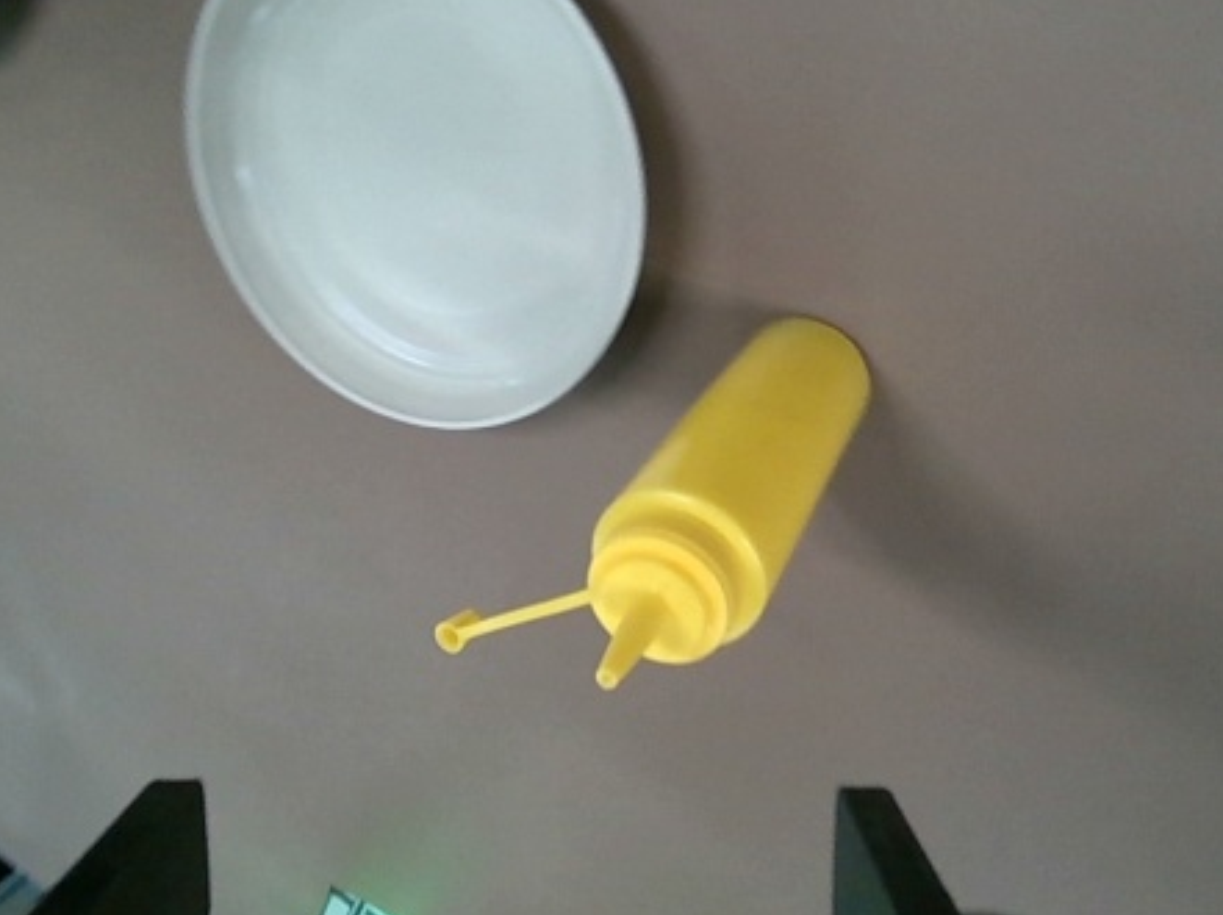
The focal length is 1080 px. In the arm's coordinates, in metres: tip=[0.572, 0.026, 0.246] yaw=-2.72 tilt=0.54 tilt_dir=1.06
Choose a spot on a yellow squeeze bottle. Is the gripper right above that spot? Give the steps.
Yellow squeeze bottle: at (694, 542)
Where the gripper would land: (874, 319)
Gap right in the image ≈ -0.014 m
Gap up in the image ≈ -0.017 m
Image right, in the arm's axes = (cos(yaw), sin(yaw)) = (cos(-2.72), sin(-2.72)) = (-0.912, -0.409)
Image up, in the arm's axes = (-sin(yaw), cos(yaw)) = (0.409, -0.912)
Move = gap right × image right + gap up × image up = -0.014 × (-0.912, -0.409) + (-0.017) × (0.409, -0.912) = (0.006, 0.021) m
New position = tip + move = (0.572, 0.026) + (0.006, 0.021) = (0.578, 0.047) m
Distance to move = √(0.006² + 0.021²) = 0.022 m
Lined up (within 0.02 m)? 0.022 ≥ 0.02, so no
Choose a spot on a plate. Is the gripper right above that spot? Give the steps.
Plate: at (417, 159)
Where the gripper would land: (874, 319)
Gap right in the image ≈ -0.179 m
Gap up in the image ≈ 0.042 m
Image right, in the arm's axes = (cos(yaw), sin(yaw)) = (cos(-2.72), sin(-2.72)) = (-0.912, -0.409)
Image up, in the arm's axes = (-sin(yaw), cos(yaw)) = (0.409, -0.912)
Move = gap right × image right + gap up × image up = -0.179 × (-0.912, -0.409) + 0.042 × (0.409, -0.912) = (0.180, 0.035) m
New position = tip + move = (0.572, 0.026) + (0.180, 0.035) = (0.752, 0.061) m
Distance to move = √(0.180² + 0.035²) = 0.183 m
Lined up (within 0.02 m)? 0.183 ≥ 0.02, so no
